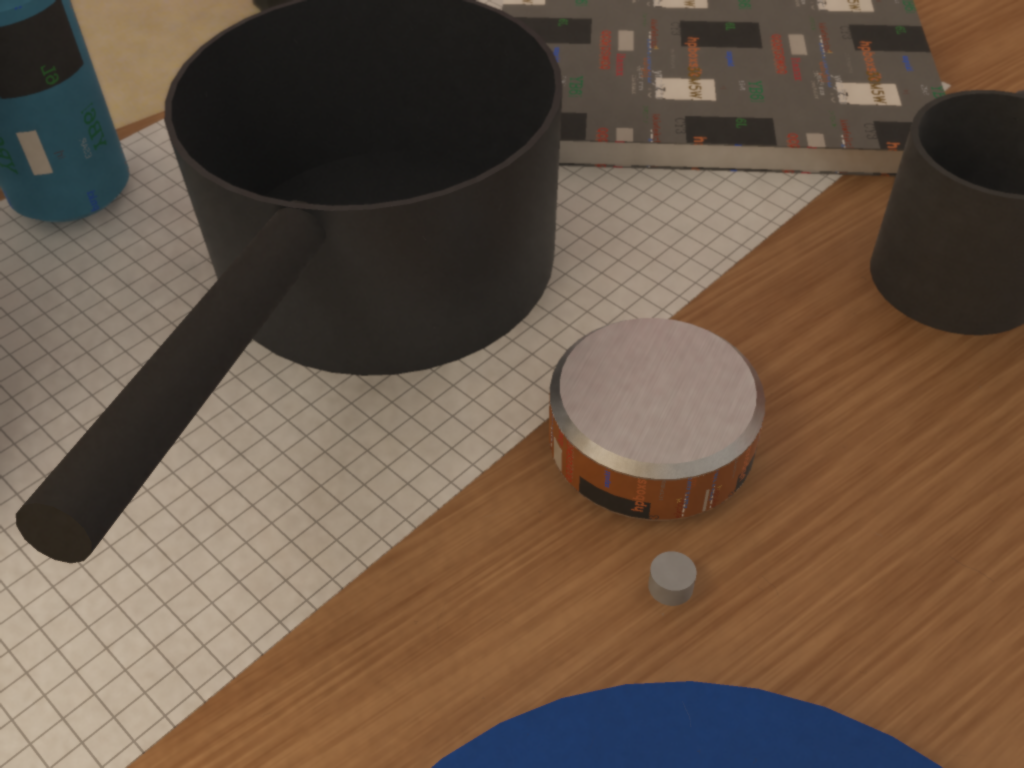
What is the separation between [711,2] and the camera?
65.5 centimetres

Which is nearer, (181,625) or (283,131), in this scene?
(181,625)

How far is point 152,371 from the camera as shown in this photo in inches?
12.69

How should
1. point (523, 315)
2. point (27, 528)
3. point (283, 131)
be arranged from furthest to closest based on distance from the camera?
point (283, 131) > point (523, 315) > point (27, 528)

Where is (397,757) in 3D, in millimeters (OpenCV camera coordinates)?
(-39, 126, 360)

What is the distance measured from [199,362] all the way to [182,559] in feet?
0.373

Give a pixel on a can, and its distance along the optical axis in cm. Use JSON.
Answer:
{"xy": [655, 418], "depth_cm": 41.0}

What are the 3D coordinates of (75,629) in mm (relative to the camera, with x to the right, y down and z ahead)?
(-161, 90, 393)

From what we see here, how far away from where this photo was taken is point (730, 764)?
0.342 metres

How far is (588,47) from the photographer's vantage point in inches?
24.52

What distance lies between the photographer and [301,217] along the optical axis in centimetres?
40.2

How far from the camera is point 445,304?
452 mm

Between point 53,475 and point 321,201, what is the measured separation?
11.51 inches

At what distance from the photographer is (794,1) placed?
0.654 metres

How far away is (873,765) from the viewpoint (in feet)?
1.105

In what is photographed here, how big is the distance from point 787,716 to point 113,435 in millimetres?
227

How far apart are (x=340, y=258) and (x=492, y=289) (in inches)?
2.85

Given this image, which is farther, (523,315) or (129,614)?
(523,315)

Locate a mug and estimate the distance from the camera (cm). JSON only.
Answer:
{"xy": [955, 223], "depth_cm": 44.9}
